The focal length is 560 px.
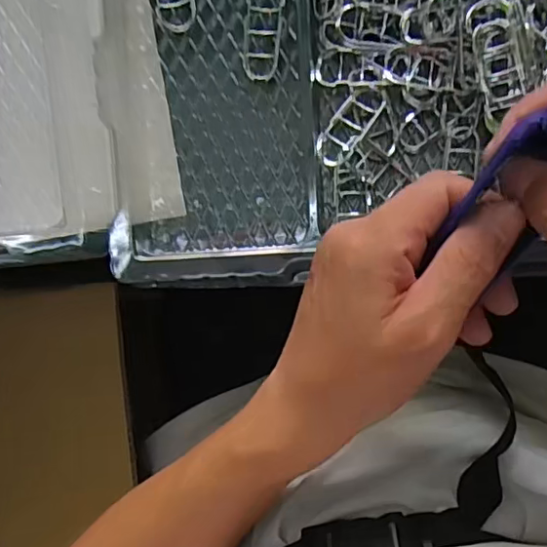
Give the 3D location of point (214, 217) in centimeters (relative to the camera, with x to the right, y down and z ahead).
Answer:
(-3.4, -3.2, 34.8)

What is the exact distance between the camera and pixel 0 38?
1.234 feet

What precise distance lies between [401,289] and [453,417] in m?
0.16

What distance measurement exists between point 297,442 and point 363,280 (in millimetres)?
82

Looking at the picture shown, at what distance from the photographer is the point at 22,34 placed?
0.37 metres

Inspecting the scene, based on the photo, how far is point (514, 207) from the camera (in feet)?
0.73

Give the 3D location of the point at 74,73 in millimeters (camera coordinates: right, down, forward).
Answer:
(-116, -116, 358)

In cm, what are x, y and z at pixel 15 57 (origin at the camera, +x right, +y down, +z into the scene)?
(-15.6, -12.9, 37.3)

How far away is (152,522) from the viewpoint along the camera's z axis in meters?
0.29

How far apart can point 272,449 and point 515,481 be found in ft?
0.53

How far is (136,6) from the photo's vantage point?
35.6 cm

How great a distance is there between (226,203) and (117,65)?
10.0 cm

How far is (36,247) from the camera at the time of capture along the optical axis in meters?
0.34

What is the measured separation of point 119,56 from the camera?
0.35m

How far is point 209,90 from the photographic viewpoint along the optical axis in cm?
35.3

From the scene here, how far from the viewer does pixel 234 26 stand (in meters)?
0.35

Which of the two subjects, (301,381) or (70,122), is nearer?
(301,381)

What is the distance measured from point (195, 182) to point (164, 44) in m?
0.08

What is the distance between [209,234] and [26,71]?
0.15m
